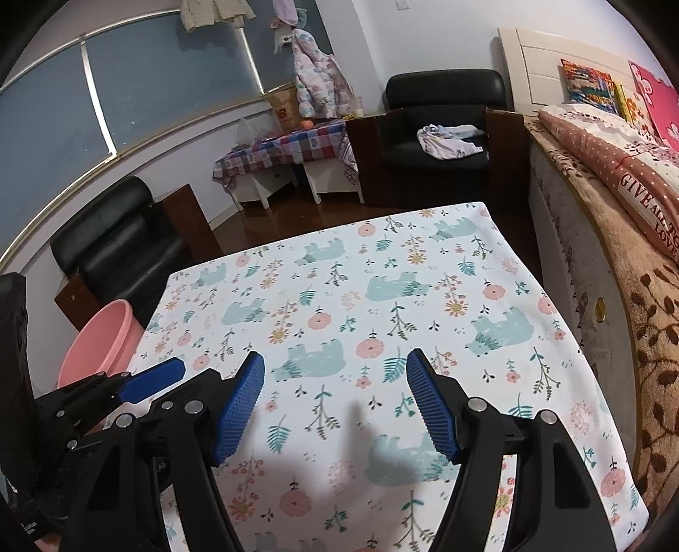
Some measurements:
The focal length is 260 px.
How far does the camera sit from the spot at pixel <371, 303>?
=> about 0.8 feet
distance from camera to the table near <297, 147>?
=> about 4.8 feet
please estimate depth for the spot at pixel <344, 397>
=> about 0.6 feet
